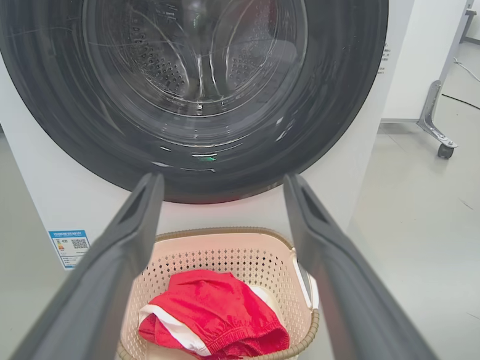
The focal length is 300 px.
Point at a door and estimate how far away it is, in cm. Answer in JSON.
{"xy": [188, 52], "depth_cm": 44.2}
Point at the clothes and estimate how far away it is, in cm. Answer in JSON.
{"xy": [211, 317], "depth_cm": 43.5}
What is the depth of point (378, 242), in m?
0.73
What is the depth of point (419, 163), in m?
1.05
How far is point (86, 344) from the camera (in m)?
0.06
